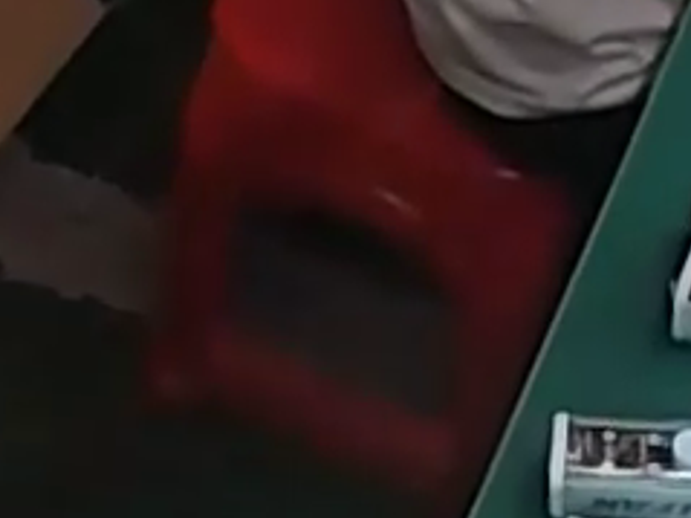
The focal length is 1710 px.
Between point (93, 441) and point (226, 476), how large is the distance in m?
0.128

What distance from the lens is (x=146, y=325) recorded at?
1590mm

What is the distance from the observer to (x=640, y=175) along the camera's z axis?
2.327 ft

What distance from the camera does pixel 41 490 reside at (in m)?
1.305

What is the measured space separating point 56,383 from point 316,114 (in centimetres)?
44.8

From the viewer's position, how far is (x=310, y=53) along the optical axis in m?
1.098

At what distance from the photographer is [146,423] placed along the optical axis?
1363 millimetres

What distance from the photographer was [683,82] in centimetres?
77.0

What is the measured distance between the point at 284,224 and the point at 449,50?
547mm

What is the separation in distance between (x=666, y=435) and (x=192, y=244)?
101.4 centimetres

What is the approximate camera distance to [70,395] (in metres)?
1.428

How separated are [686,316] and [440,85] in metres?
0.410

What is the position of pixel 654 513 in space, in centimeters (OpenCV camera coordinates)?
(11.1, 9.1, 61.0)

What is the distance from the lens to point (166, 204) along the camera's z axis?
1610 millimetres

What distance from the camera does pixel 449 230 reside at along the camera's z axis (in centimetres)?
112.0

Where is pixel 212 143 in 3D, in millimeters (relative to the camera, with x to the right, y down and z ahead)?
(-90, -78, 1160)

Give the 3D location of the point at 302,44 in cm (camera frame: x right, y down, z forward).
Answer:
(-2.8, -13.7, 110.0)
